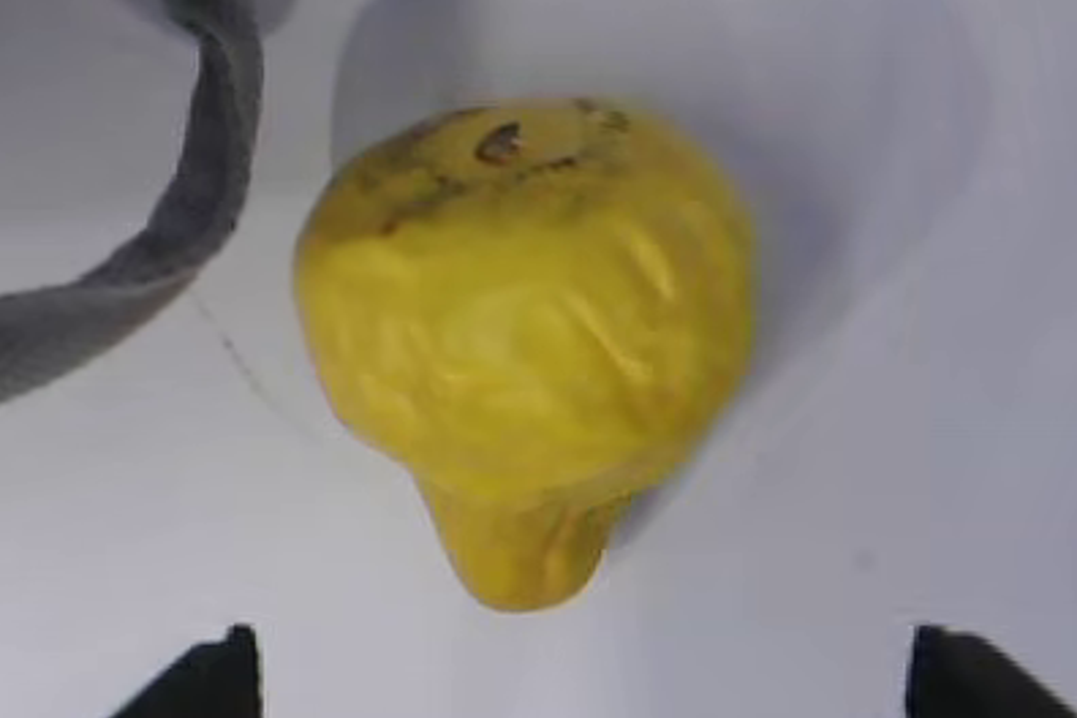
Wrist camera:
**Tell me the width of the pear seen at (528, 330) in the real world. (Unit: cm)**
6.8 cm

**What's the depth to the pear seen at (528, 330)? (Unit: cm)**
18.8 cm

